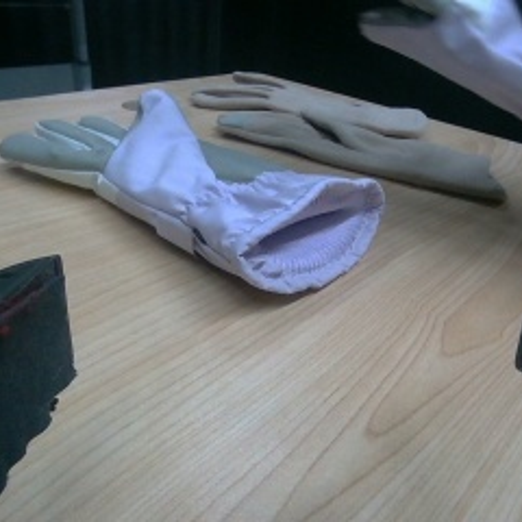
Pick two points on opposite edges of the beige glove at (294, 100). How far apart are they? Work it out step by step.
True span ≈ 24.0 cm
Endpoints: (206, 87), (428, 120)
Apparent span = √((428 - 206)² + (120 - 87)²) = 224 px
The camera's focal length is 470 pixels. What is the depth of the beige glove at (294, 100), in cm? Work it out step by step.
Depth = focal length · true span / apparent span = 470 · 24.0 / 224 = 50.4 cm
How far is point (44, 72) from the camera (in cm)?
114.5
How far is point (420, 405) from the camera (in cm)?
17.2
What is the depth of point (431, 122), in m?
0.527
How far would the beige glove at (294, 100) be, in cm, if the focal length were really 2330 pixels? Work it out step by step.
Depth = focal length · true span / apparent span = 2330 · 24.0 / 224 = 249.6 cm
